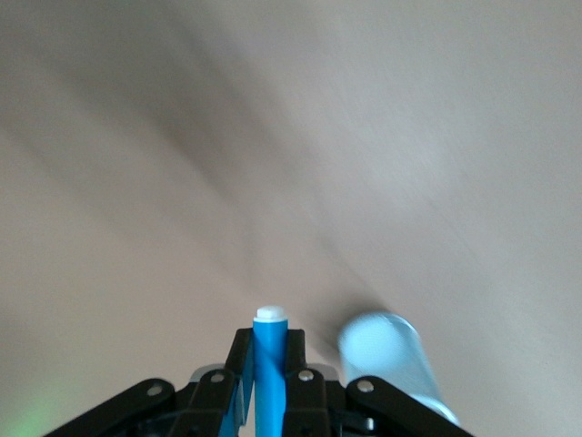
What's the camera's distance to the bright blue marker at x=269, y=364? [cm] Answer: 14.5 centimeters.
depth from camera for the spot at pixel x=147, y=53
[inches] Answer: 9.8 inches.
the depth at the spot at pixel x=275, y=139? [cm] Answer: 27.5 centimeters.
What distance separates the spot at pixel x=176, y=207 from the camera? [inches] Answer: 11.9 inches.
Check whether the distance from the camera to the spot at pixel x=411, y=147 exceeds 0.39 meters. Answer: No.
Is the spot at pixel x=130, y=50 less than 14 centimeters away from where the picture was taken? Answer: No.
